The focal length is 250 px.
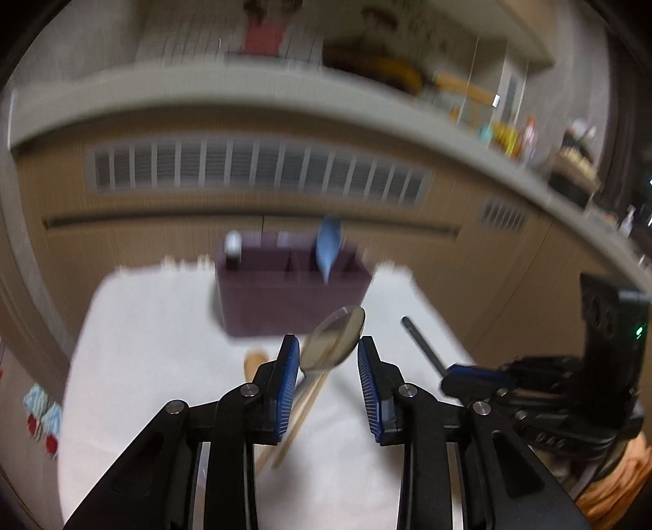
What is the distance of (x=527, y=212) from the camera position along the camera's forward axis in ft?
1.940

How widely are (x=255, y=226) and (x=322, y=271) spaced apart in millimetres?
138

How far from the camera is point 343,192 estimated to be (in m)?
0.396

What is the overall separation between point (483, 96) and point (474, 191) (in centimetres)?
29.7

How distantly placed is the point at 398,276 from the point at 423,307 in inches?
3.54

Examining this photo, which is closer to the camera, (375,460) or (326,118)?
(375,460)

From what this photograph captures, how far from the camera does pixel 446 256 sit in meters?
0.575

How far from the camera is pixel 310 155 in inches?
13.44

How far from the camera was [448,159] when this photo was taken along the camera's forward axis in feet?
1.348

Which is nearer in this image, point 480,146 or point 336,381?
point 336,381

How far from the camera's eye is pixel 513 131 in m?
0.673

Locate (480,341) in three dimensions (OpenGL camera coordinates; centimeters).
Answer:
(63.5, -27.4, -88.0)

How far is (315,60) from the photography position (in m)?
0.639

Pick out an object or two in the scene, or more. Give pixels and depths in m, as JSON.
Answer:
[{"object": "white-knobbed utensil", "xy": [233, 243], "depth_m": 0.286}, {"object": "dark spoon", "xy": [334, 341], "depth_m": 0.133}, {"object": "purple caddy", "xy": [285, 306], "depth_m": 0.292}, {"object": "white cloth", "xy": [163, 347], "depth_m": 0.262}, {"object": "blue spoon", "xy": [328, 249], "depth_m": 0.342}]

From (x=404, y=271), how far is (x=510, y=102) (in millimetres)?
1033

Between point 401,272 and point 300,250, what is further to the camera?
point 401,272

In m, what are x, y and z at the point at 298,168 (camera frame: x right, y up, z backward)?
(-0.043, 0.159, -0.350)

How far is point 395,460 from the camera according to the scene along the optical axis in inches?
8.48
